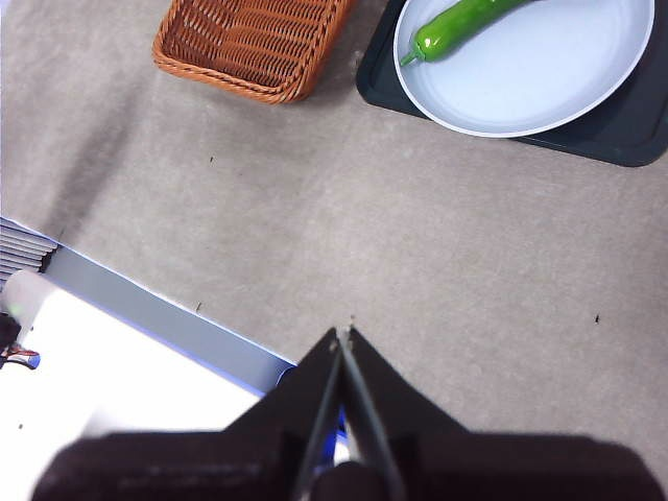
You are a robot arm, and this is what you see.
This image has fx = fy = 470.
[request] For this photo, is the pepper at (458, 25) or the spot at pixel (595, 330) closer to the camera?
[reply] spot at pixel (595, 330)
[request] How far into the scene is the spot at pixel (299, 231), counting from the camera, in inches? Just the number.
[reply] 17.5
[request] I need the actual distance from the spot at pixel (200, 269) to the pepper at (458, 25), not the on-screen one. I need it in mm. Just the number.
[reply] 327
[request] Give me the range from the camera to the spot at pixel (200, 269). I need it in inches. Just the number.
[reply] 18.6
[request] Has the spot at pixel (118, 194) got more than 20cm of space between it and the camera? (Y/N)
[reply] Y
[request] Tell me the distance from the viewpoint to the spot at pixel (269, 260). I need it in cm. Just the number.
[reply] 44.8
